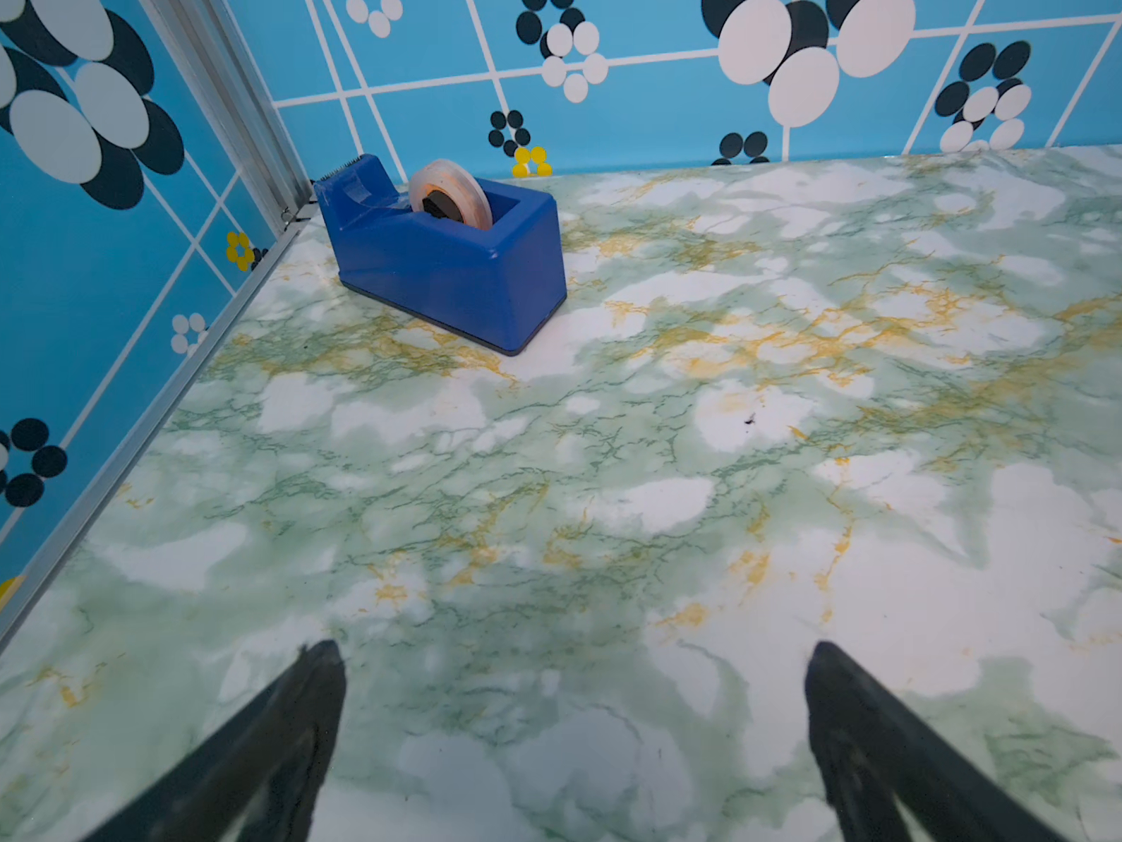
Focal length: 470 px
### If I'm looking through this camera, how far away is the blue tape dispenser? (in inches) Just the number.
10.3

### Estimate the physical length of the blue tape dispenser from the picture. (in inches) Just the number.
7.1

